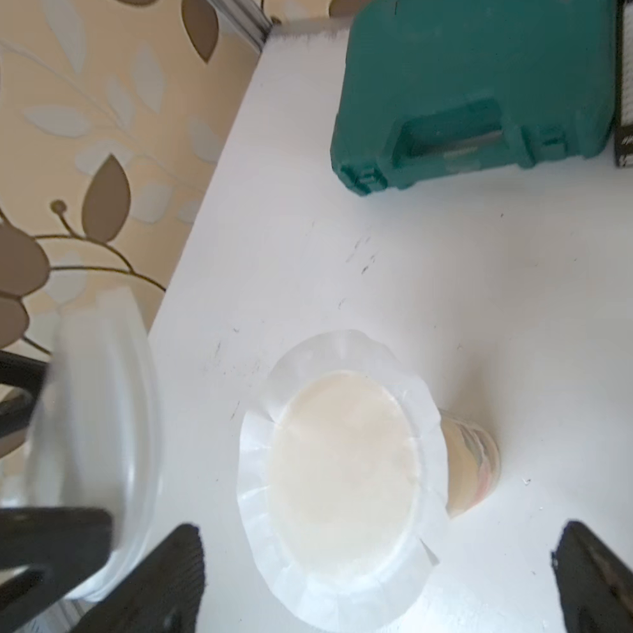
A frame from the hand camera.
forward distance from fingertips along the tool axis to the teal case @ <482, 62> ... 338 millimeters
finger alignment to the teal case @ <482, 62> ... Right 88 millimeters / up 97 millimeters
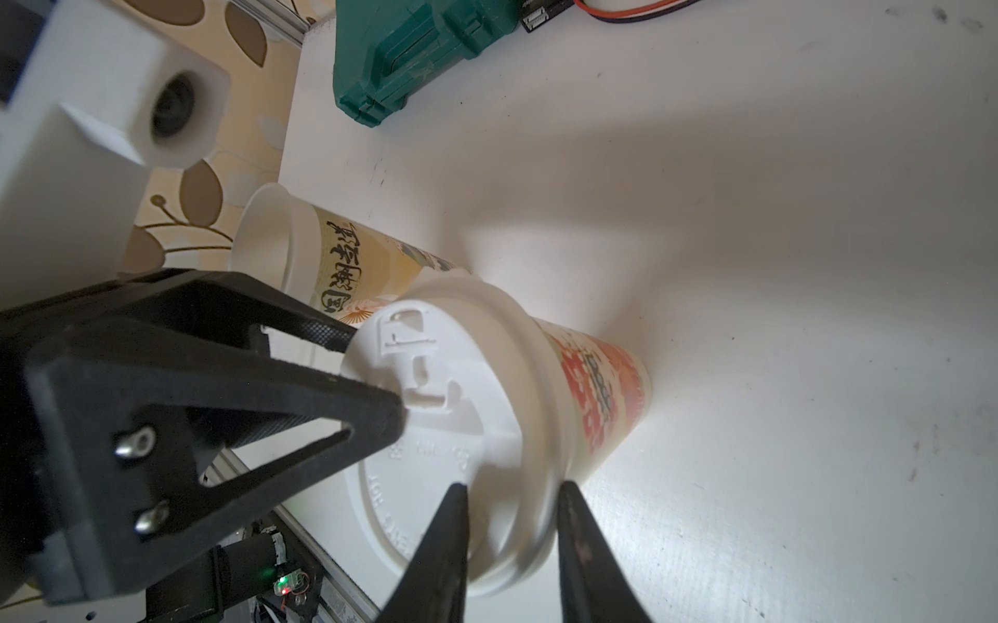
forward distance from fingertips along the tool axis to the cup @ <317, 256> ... 130 millimeters
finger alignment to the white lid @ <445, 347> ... Left 19 millimeters / up 31 millimeters
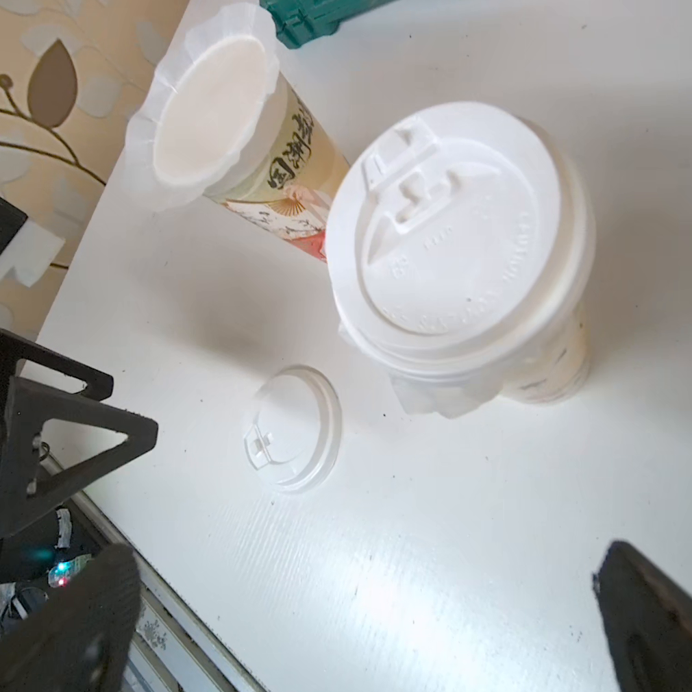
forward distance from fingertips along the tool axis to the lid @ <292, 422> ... 223 millimeters
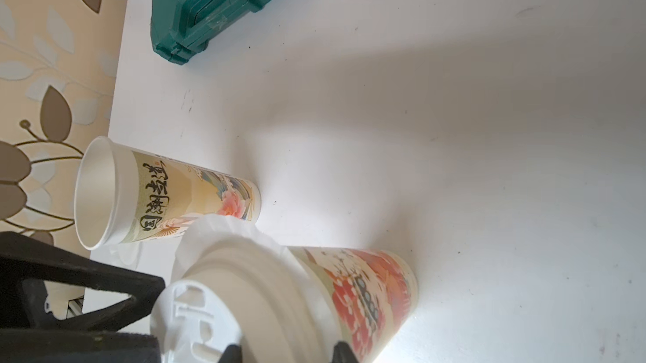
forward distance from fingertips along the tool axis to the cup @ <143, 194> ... 148 millimeters
